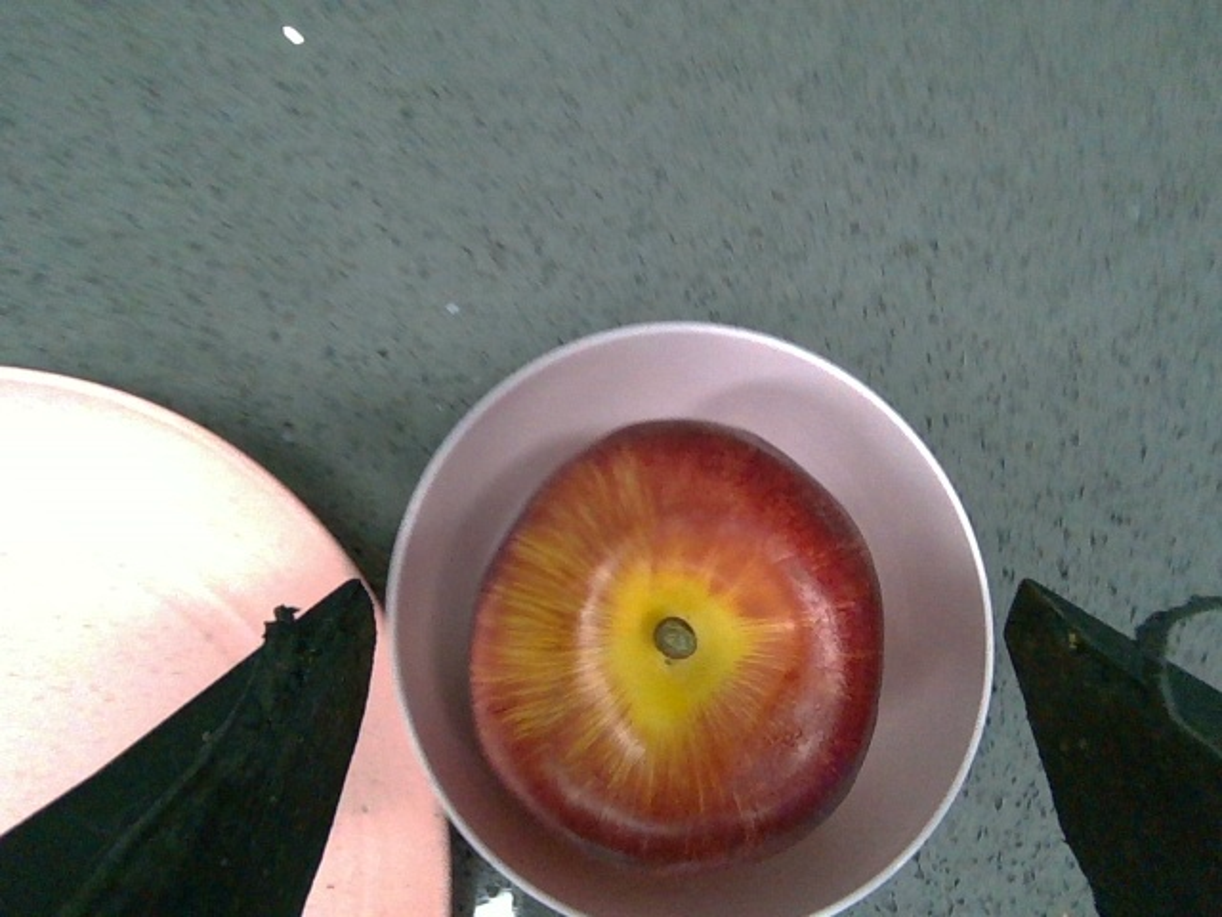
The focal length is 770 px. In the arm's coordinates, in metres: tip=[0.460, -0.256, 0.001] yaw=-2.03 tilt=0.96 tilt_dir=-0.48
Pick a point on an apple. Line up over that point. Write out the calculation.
Apple: pixel (674, 640)
Going straight down, the gripper lands at: (667, 642)
Gap right in the picture ≈ 0.001 m
Gap up in the picture ≈ 0.000 m
Picture right, in the arm's axes = (cos(yaw), sin(yaw)) = (cos(-2.03), sin(-2.03)) = (-0.443, -0.896)
Picture up, in the arm's axes = (-sin(yaw), cos(yaw)) = (0.896, -0.443)
Move = gap right * picture right + gap up * picture up = 0.001 * (-0.443, -0.896) + 0.000 * (0.896, -0.443) = (0.000, -0.001) m
Goal = tip + move = (0.460, -0.256) + (0.000, -0.001) = (0.460, -0.257) m
Distance to move = sqrt(0.000^2 + (-0.001)^2) = 0.001 m
Lined up before the move (within 0.02 m)? 0.001 < 0.02, so yes
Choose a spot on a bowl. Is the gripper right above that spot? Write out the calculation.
Bowl: pixel (898, 516)
Going straight down, the gripper lands at: (667, 642)
Gap right in the picture ≈ 0.053 m
Gap up in the picture ≈ 0.033 m
Picture right, in the arm's axes = (cos(yaw), sin(yaw)) = (cos(-2.03), sin(-2.03)) = (-0.443, -0.896)
Picture up, in the arm's axes = (-sin(yaw), cos(yaw)) = (0.896, -0.443)
Move = gap right * picture right + gap up * picture up = 0.053 * (-0.443, -0.896) + 0.033 * (0.896, -0.443) = (0.006, -0.062) m
Goal = tip + move = (0.460, -0.256) + (0.006, -0.062) = (0.466, -0.318) m
Distance to move = sqrt(0.006^2 + (-0.062)^2) = 0.062 m
Lined up (within 0.02 m)? 0.062 >= 0.02, so no
